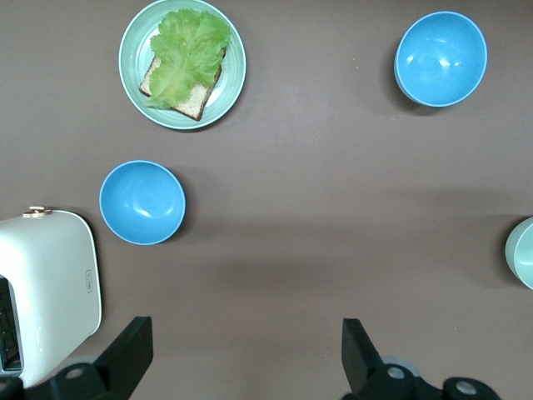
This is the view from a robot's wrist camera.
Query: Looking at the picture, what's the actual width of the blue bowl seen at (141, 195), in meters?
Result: Approx. 0.131 m.
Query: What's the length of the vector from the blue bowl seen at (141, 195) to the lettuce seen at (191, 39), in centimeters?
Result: Approx. 26.1 cm.
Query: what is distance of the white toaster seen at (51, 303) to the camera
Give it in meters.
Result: Approx. 0.445 m.
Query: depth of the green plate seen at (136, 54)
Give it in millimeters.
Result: Approx. 510 mm.
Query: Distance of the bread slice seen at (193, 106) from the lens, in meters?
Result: Approx. 0.513 m.
